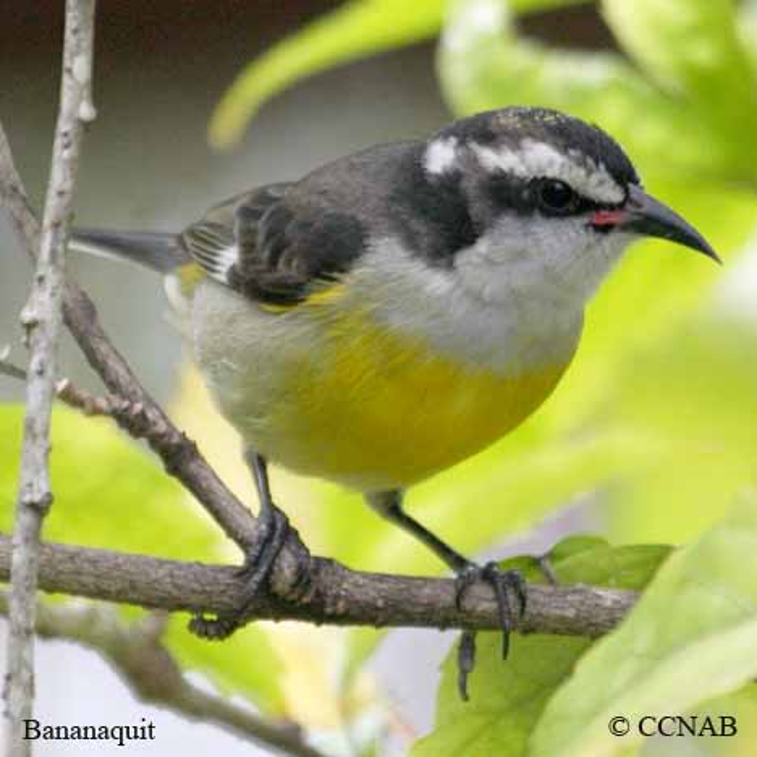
For this image, determine the depth of the small bird at 403,306. Close to 0.30 m.
